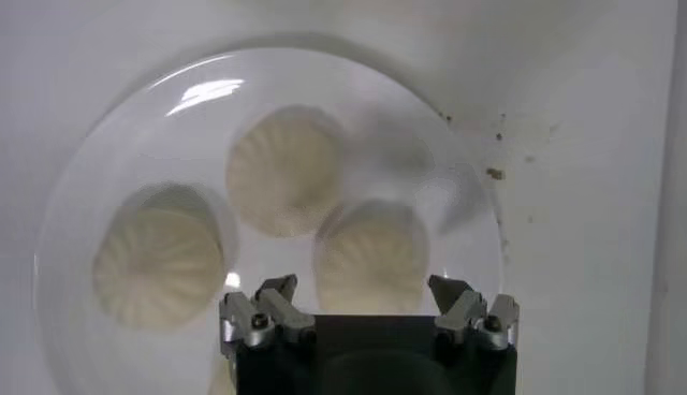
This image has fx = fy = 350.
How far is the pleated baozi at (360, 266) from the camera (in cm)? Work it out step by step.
Real span: about 8.4 cm
Opposite edges: (315, 266), (424, 266)
Span in pixels = 424 - 315 = 109 px
Depth = focal length * real span / span in pixels = 350 * 8.4 / 109 = 27.0 cm
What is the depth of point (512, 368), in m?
0.140
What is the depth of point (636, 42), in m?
0.288
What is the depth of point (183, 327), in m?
0.255
